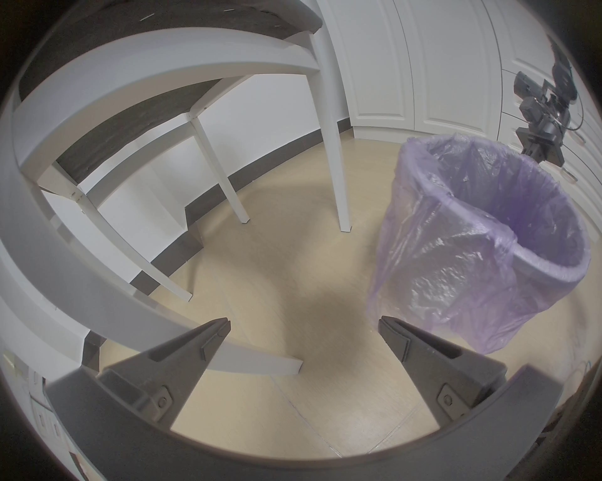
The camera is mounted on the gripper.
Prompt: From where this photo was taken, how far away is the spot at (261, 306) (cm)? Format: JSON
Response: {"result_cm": 33.8}

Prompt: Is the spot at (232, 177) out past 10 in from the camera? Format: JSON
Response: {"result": true}

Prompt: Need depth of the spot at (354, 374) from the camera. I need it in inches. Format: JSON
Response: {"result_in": 8.1}

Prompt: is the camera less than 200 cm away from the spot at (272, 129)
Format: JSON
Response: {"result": true}

